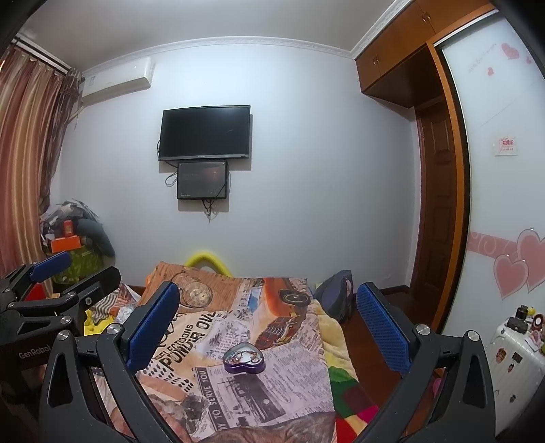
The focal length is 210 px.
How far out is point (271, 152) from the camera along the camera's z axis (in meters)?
1.61

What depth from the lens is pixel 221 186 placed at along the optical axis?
60.43 inches

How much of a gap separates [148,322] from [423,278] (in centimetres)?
229.4

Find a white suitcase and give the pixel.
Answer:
(511, 361)

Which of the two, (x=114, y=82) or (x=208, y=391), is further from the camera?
(x=114, y=82)

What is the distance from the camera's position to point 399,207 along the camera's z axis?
1.79 meters

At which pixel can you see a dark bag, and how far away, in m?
[336, 296], 1.500 m

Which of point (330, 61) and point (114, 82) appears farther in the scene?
point (330, 61)

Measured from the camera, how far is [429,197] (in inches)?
62.01

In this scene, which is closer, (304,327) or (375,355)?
(304,327)

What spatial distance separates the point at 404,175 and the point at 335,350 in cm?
189.1

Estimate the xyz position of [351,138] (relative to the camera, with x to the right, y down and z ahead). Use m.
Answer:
(0.761, -0.777, 1.653)

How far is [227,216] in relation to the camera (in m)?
1.64

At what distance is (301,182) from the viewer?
166.1 centimetres

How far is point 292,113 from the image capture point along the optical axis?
1.58m

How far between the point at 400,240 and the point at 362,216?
559 mm

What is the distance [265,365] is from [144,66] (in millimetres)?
2211

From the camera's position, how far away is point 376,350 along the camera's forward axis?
1.14 metres

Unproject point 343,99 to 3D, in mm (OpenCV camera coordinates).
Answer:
(714, -1165, 1599)
